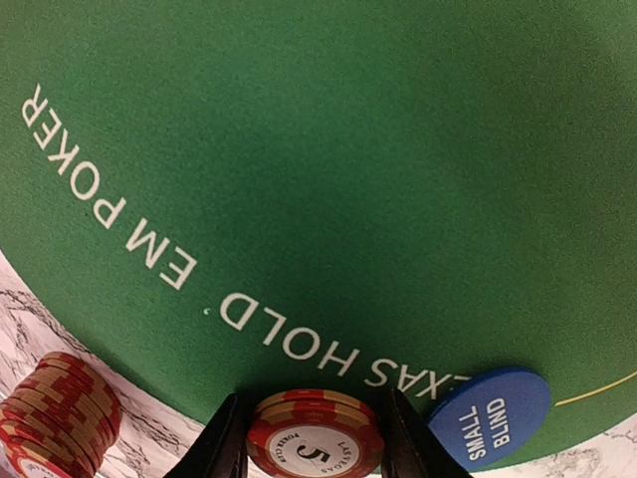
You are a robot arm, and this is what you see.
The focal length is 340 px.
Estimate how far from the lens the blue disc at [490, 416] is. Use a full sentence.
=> The z-distance from the camera to the blue disc at [490, 416] is 3.5 inches.
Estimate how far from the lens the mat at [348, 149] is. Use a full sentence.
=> The z-distance from the camera to the mat at [348, 149] is 2.8 inches.
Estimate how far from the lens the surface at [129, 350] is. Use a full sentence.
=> The z-distance from the camera to the surface at [129, 350] is 3.6 inches.
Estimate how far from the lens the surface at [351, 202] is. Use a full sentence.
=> The z-distance from the camera to the surface at [351, 202] is 3.0 inches.
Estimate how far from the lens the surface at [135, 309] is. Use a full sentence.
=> The z-distance from the camera to the surface at [135, 309] is 3.4 inches.
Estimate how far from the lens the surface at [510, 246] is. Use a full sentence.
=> The z-distance from the camera to the surface at [510, 246] is 3.0 inches.
